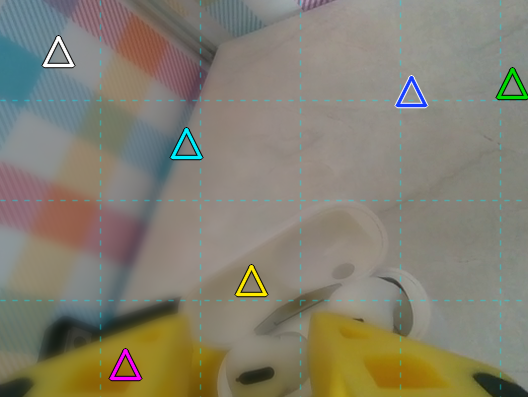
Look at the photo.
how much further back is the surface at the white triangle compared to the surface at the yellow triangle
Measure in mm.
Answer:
522 millimeters
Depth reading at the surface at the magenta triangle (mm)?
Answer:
71 millimeters
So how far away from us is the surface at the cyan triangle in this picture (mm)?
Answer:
721 millimeters
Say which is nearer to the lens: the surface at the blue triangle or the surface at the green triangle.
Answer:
the surface at the green triangle
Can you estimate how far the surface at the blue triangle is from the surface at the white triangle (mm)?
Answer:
549 millimeters
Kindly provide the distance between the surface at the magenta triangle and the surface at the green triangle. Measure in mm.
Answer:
416 millimeters
